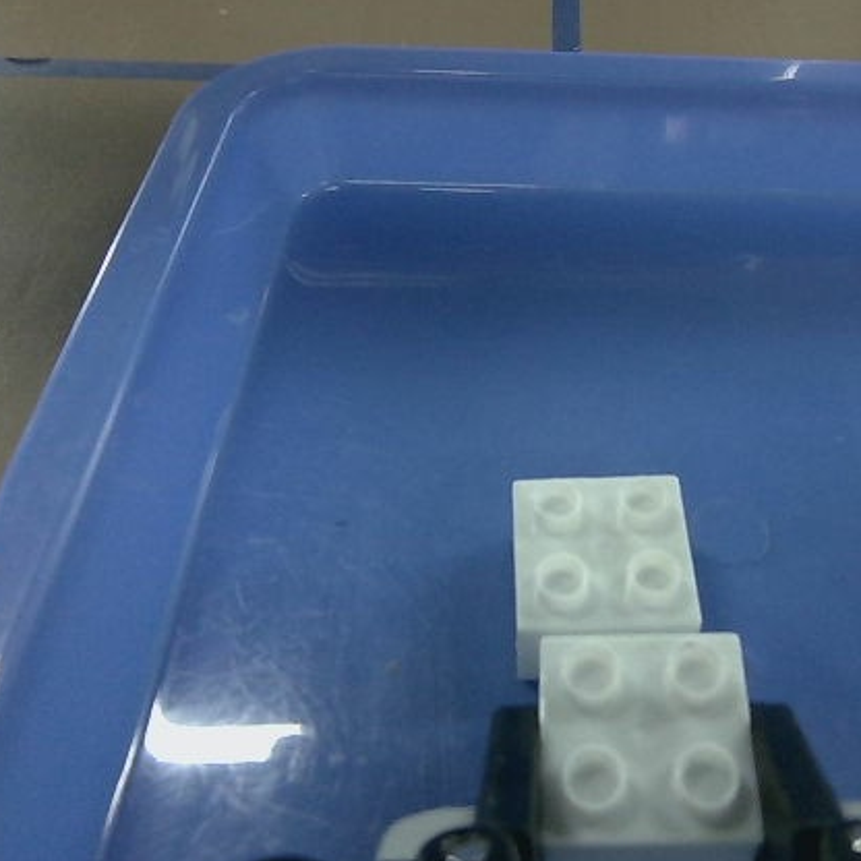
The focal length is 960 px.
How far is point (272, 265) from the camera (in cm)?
24.5
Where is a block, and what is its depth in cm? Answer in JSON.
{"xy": [646, 770], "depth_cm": 13.9}
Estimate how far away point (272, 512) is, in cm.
19.9
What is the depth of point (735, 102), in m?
0.26
